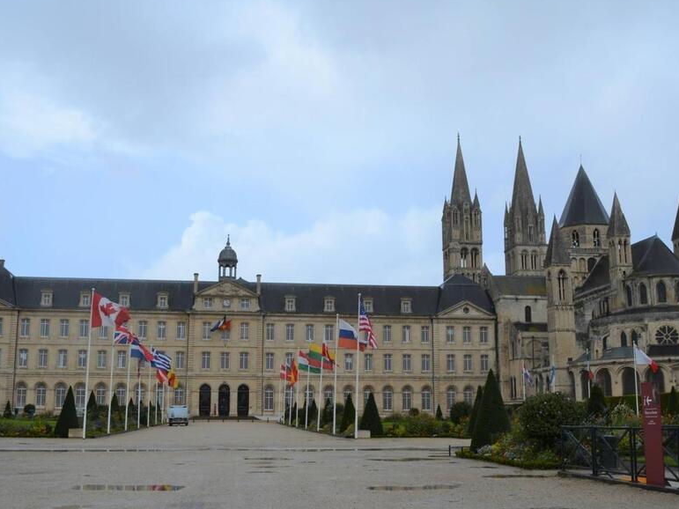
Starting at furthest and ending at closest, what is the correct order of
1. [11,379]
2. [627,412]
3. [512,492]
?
[11,379] → [627,412] → [512,492]

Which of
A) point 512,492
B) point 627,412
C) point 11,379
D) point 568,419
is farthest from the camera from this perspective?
point 11,379

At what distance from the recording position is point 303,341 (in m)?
75.9

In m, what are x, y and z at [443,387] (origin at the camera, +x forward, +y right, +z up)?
(75.97, 9.21, -11.75)

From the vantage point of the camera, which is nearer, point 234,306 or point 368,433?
point 368,433

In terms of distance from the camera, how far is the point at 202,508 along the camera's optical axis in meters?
12.3

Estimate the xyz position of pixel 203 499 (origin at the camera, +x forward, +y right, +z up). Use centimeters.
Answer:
(1342, -212, -384)

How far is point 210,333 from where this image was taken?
74.1m

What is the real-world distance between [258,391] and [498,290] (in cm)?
2385

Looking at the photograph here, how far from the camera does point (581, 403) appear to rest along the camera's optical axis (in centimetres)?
2046

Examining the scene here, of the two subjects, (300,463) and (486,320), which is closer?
(300,463)

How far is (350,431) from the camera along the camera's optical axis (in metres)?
38.3

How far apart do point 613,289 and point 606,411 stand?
51.3m

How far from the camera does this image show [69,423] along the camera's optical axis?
1429 inches

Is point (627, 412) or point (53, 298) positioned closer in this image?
point (627, 412)

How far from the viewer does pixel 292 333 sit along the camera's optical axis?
75874 mm

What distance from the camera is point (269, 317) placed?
75539 mm

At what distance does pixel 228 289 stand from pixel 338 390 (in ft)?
43.3

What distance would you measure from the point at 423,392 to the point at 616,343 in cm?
1704

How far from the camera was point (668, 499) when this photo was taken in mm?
13292

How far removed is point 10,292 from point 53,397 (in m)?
9.77

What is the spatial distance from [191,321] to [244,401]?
8251mm

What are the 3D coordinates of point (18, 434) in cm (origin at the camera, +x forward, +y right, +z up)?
(3813, -1428, -802)
